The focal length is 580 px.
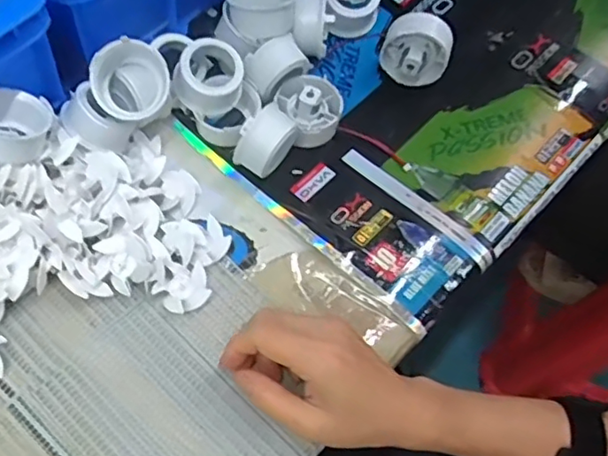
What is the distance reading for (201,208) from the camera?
0.44 metres

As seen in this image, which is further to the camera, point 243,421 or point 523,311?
point 523,311

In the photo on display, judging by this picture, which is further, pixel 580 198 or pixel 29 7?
pixel 580 198

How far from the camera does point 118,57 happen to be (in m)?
0.41

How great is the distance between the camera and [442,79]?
512 mm

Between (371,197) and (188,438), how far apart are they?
0.750ft

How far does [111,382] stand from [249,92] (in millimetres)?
249

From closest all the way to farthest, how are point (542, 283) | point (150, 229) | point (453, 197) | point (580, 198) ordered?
point (150, 229)
point (453, 197)
point (580, 198)
point (542, 283)

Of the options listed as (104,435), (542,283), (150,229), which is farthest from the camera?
(542,283)

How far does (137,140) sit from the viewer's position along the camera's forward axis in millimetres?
456

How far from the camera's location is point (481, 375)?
118.4 cm

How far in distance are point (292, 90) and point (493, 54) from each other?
0.632 ft

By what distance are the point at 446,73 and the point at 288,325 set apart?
0.908ft

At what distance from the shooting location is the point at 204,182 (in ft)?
1.48

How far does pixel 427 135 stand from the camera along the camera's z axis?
19.70 inches

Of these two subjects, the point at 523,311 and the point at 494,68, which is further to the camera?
the point at 523,311

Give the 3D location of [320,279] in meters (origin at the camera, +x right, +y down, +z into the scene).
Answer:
(0.011, 0.038, 0.426)

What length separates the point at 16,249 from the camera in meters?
0.37

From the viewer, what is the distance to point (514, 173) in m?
0.49

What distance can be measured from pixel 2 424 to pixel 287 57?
0.34 metres

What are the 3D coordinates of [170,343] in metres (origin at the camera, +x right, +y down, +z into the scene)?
(-0.093, 0.080, 0.387)

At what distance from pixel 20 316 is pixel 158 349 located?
100mm

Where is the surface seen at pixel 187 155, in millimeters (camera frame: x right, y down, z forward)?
(-94, -57, 462)
